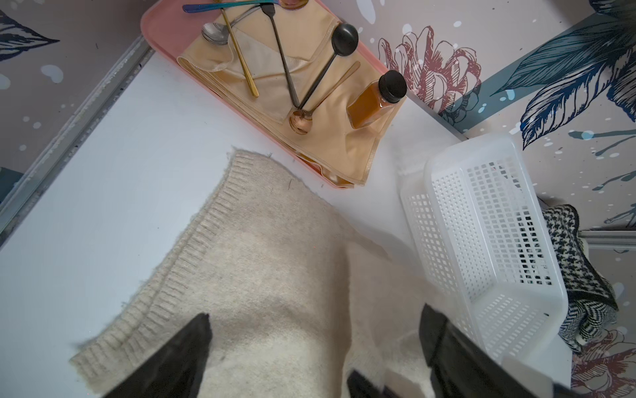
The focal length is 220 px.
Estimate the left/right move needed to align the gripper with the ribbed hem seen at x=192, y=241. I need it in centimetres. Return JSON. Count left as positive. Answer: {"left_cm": 16.7}
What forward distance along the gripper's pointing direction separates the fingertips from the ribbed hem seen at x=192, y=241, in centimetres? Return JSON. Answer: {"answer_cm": 18.0}
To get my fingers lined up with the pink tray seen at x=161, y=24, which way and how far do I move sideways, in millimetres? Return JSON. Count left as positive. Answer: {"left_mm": 220}
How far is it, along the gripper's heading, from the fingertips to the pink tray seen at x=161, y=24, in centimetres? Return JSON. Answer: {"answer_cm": 32.2}
